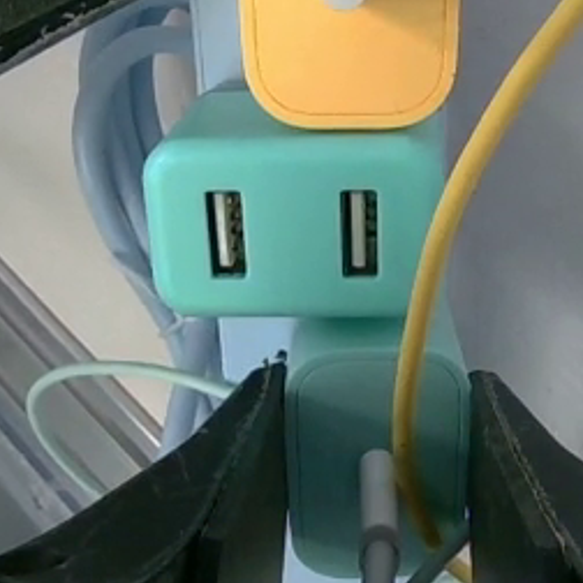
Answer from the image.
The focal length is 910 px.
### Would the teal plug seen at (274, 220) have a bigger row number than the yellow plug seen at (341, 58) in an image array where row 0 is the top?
yes

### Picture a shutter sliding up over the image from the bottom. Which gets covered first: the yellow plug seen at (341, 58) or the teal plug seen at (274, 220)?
the teal plug

